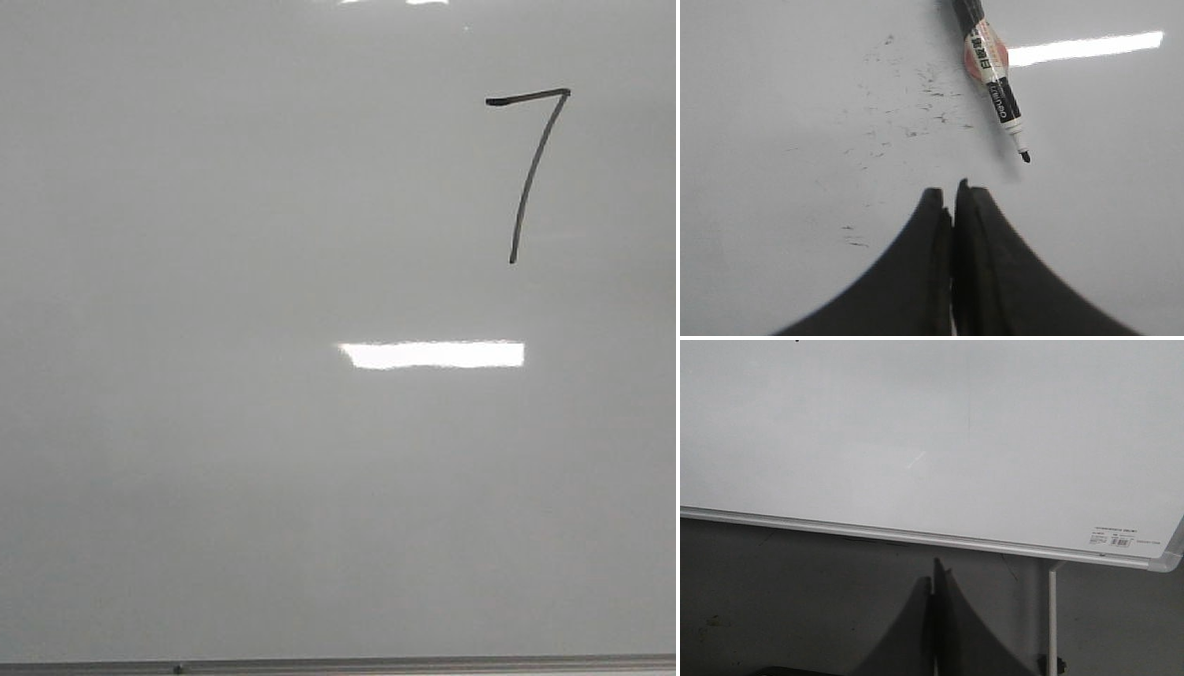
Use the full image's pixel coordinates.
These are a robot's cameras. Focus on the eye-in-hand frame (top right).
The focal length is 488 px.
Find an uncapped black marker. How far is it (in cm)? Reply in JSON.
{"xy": [987, 64], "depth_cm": 31.2}
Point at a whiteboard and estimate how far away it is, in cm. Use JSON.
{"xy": [759, 44], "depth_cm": 34.1}
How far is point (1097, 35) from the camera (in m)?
0.335
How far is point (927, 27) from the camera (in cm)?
33.8
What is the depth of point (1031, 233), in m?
0.342
